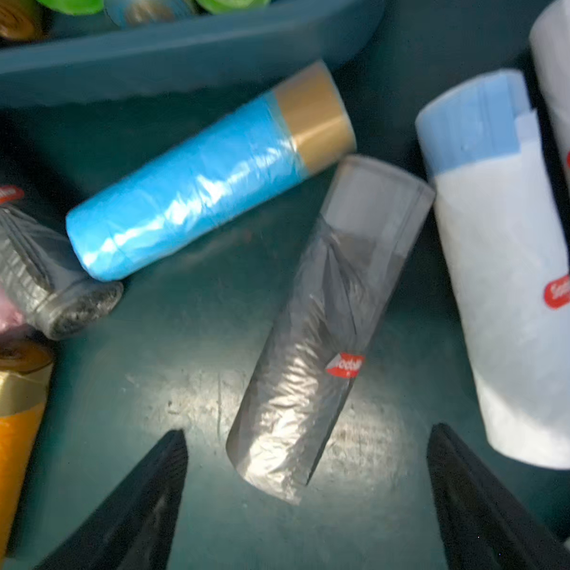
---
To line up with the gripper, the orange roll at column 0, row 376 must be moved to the right in this image.
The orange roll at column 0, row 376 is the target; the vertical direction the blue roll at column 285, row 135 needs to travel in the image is down.
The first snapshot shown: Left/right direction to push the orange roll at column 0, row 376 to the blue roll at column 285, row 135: right.
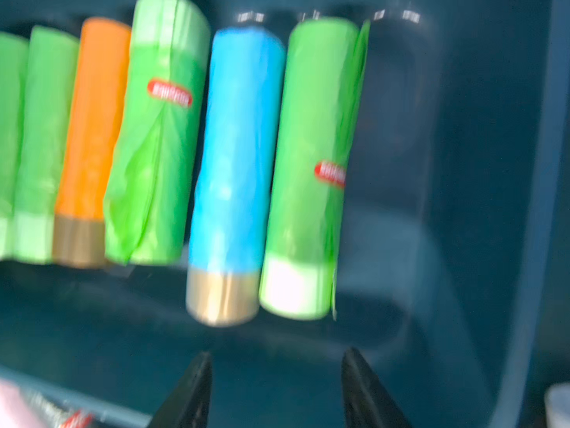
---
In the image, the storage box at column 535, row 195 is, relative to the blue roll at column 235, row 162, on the right.
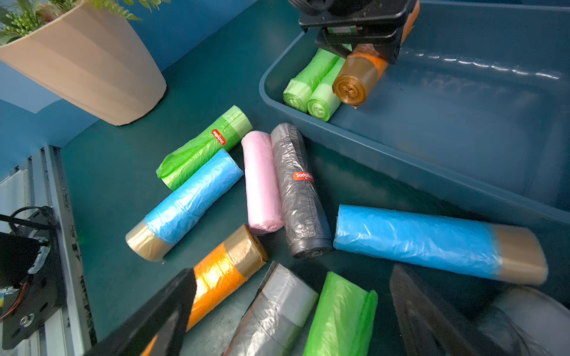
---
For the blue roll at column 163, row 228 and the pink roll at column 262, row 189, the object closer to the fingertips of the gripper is the pink roll.
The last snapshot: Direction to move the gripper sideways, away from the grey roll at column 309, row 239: left.
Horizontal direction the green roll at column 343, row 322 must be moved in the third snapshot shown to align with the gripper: left.
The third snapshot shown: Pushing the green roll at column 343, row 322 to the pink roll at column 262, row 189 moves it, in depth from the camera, farther
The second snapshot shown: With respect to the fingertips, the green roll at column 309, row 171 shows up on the right side of the frame.
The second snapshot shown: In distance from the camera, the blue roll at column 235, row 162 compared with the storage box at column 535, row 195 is farther.
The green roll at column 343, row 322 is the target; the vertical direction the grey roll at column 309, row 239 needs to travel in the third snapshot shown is down.
